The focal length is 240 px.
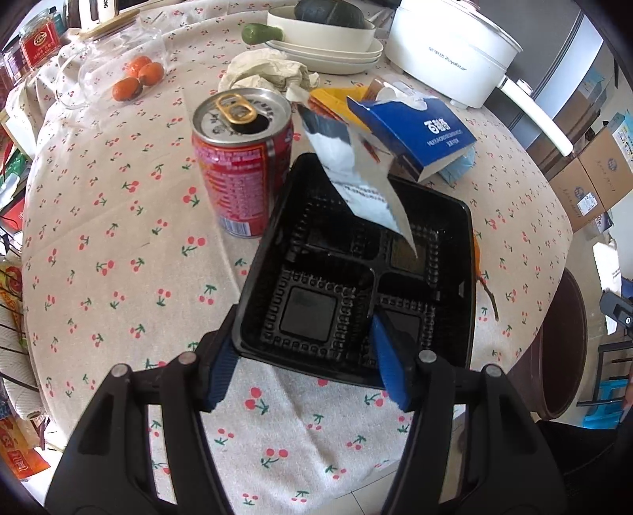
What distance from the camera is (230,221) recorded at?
0.144 m

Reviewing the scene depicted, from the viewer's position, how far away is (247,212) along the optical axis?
13.4 centimetres

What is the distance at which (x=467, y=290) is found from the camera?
10.8 centimetres

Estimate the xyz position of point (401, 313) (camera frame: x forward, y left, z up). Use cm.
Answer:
(12.8, -5.5, -3.7)

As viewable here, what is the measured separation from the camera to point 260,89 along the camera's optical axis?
10.4 centimetres

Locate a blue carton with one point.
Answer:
(415, 130)

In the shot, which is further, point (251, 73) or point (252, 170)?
point (251, 73)

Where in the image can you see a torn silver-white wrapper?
(355, 178)

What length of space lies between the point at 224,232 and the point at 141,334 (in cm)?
9.2

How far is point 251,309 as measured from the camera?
102 mm

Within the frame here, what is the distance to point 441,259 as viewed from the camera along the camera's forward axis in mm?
134

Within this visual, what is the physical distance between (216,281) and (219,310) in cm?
1.9

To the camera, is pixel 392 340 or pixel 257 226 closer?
pixel 392 340

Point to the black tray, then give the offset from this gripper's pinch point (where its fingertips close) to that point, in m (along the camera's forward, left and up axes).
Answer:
(355, 277), offset (-0.007, -0.026, 0.020)

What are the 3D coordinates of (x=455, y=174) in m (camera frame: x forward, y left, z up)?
(0.189, -0.141, 0.070)

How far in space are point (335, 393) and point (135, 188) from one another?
0.219m

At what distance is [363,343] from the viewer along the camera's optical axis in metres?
0.115

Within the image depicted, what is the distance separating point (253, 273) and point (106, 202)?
0.170 meters

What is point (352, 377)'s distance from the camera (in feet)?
0.296

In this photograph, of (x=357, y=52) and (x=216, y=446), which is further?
(x=357, y=52)
